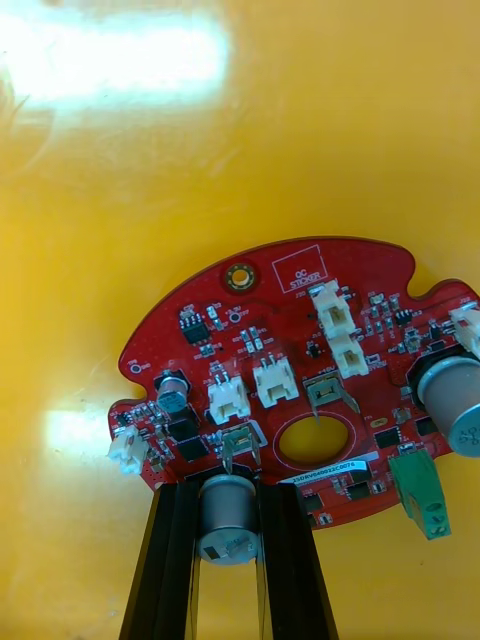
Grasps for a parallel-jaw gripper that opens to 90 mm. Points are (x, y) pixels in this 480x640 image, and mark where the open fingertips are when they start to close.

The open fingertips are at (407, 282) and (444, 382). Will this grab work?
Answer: No

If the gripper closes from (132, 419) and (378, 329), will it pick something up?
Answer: No

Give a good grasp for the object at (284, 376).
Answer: [[228, 334], [274, 428]]

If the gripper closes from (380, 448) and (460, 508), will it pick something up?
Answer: Yes

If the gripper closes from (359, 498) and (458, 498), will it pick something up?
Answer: Yes

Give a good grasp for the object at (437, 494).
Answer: [[355, 495], [471, 477]]

